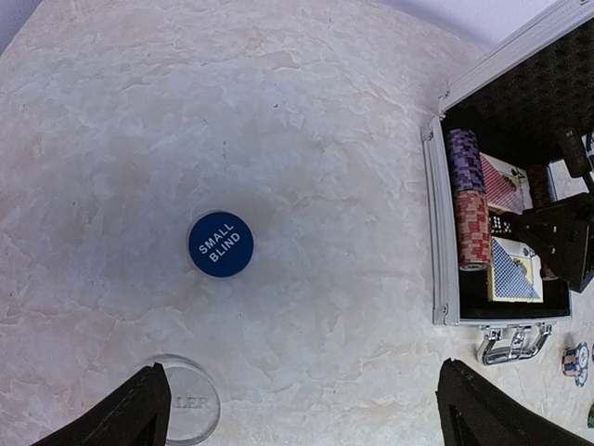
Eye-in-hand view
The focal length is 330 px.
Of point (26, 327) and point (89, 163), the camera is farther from point (89, 163).
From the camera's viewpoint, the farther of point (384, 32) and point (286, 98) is point (384, 32).
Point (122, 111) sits 0.250m from the camera.
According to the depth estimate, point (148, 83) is 0.265m from the camera.
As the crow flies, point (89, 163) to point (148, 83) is 0.094m.
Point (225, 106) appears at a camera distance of 0.278m.
